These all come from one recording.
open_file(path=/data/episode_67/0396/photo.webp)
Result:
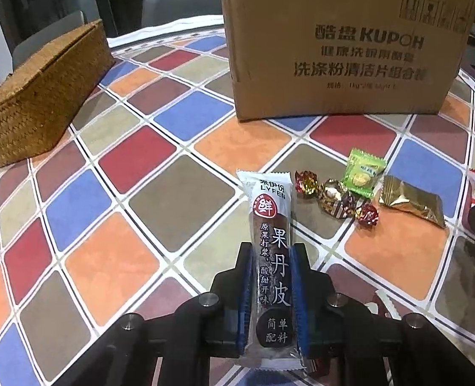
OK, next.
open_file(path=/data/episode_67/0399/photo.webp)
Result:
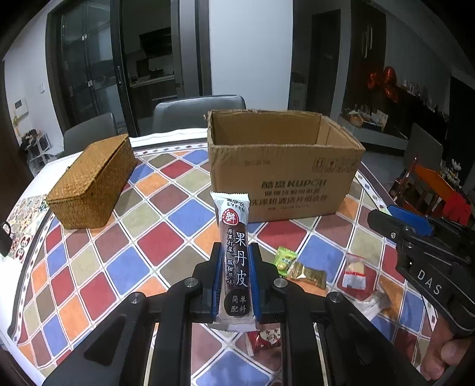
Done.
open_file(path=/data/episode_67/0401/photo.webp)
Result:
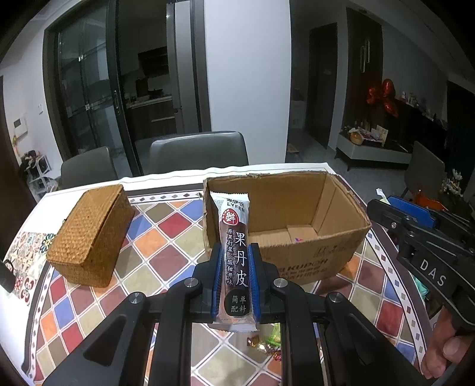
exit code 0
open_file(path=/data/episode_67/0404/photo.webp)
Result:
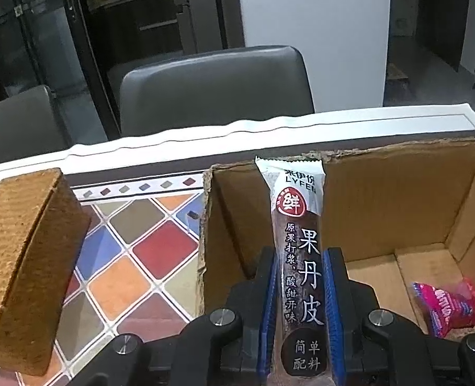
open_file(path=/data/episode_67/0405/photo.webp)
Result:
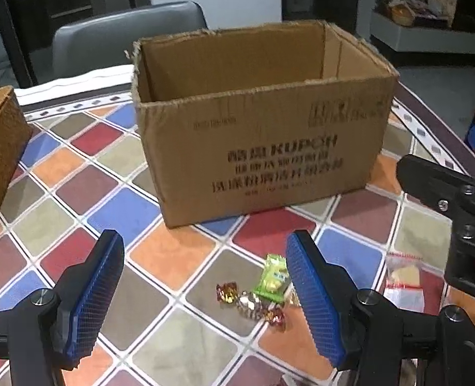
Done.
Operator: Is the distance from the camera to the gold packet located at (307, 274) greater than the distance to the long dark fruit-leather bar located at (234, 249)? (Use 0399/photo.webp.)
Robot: Yes
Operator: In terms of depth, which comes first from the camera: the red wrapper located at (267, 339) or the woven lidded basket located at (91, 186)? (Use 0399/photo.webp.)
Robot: From the camera's viewpoint, the closer of the red wrapper located at (267, 339) and the woven lidded basket located at (91, 186) is the red wrapper.
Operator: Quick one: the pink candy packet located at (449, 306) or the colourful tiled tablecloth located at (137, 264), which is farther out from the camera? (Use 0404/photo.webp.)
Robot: Looking at the colourful tiled tablecloth located at (137, 264) and the pink candy packet located at (449, 306), the one further back is the colourful tiled tablecloth.
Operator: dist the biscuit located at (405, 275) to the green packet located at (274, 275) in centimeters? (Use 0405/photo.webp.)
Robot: From the biscuit located at (405, 275) to the green packet located at (274, 275) it is 12.5 cm.
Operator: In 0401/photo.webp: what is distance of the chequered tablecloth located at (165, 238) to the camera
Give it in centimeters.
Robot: In camera coordinates, the chequered tablecloth located at (165, 238) has a depth of 39.3 cm.
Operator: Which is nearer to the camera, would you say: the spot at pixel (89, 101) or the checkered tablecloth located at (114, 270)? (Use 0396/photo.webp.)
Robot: For the spot at pixel (89, 101) versus the checkered tablecloth located at (114, 270), closer to the camera is the checkered tablecloth located at (114, 270).
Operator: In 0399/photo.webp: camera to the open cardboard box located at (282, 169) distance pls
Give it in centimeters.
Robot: The camera is separated from the open cardboard box located at (282, 169) by 22.8 cm.
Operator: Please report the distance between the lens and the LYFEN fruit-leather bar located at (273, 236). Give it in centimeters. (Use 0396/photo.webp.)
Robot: The depth of the LYFEN fruit-leather bar located at (273, 236) is 11.2 cm.
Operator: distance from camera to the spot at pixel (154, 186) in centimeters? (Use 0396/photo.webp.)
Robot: The distance between the lens and the spot at pixel (154, 186) is 20.6 cm.
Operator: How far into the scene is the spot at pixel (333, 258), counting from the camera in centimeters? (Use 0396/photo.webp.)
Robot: Measured from the camera, the spot at pixel (333, 258) is 15.1 cm away.
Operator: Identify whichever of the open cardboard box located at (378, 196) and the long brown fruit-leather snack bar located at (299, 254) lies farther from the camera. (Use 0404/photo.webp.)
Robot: From the camera's viewpoint, the farther of the open cardboard box located at (378, 196) and the long brown fruit-leather snack bar located at (299, 254) is the open cardboard box.
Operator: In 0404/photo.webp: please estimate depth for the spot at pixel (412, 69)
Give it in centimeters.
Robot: The spot at pixel (412, 69) is at a depth of 218.0 cm.
